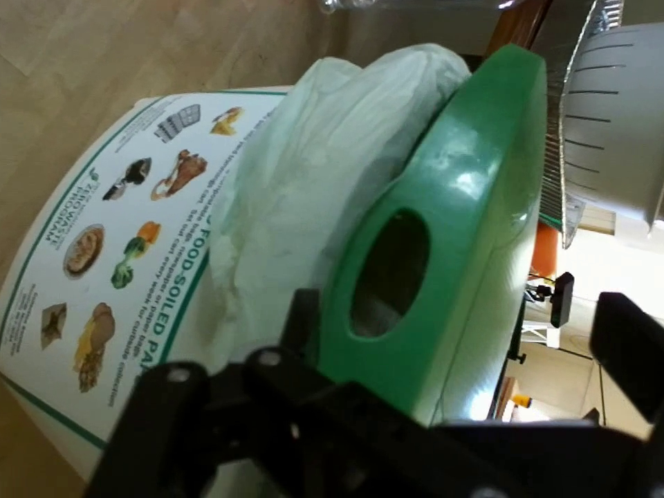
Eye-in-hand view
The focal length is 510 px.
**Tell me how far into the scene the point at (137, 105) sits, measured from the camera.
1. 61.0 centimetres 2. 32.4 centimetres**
2

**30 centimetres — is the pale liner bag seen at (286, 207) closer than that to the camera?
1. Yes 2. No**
1

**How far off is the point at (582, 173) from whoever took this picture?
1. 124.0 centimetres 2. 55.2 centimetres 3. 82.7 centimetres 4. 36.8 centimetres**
2

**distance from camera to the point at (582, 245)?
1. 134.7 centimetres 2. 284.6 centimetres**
2

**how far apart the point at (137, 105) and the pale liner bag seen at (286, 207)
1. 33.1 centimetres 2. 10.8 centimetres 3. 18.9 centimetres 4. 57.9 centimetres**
3

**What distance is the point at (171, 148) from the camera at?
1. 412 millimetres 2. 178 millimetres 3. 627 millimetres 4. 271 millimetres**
4

